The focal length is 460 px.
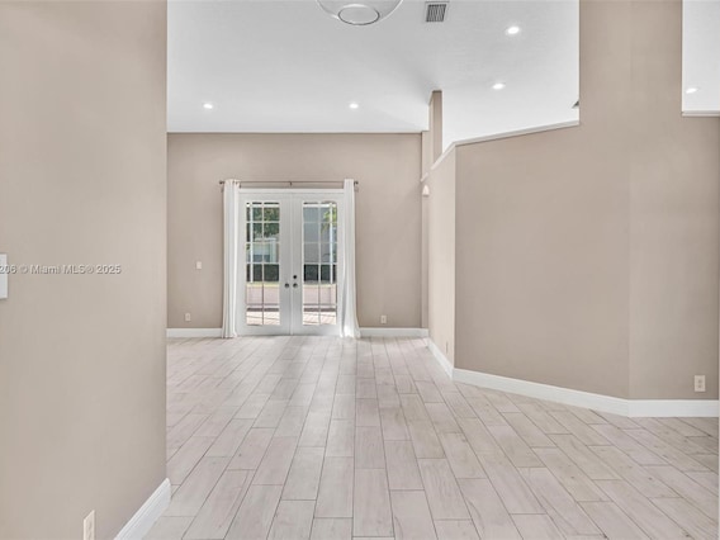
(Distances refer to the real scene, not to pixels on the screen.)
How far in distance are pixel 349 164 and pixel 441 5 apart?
3810 millimetres

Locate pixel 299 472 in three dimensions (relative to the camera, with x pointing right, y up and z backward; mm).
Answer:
(-348, -1172, -2661)

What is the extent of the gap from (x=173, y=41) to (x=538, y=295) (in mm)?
4321

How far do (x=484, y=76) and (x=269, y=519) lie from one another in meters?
5.25

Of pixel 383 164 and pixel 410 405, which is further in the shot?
pixel 383 164

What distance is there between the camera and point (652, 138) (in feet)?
11.6

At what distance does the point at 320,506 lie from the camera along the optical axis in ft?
7.52

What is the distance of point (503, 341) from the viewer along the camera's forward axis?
431cm

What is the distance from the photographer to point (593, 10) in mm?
3739

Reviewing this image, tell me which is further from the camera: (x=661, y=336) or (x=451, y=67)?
(x=451, y=67)

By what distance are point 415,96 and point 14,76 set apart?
538 cm

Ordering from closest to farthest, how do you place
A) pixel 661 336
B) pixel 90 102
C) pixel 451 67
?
pixel 90 102, pixel 661 336, pixel 451 67

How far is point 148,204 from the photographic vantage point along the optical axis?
2098mm

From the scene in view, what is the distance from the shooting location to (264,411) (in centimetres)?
377

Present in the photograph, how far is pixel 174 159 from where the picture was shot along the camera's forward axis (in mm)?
7672

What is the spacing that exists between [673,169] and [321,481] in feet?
11.2

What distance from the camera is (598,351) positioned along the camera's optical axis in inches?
146

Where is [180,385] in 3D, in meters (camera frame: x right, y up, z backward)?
(-1.79, -1.16, -4.59)

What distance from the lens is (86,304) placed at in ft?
5.32

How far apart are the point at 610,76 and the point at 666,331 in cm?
207

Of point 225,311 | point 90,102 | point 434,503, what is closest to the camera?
point 90,102

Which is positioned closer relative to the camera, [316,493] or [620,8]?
[316,493]

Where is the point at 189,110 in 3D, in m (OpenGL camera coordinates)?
(-2.46, 2.30, -6.65)
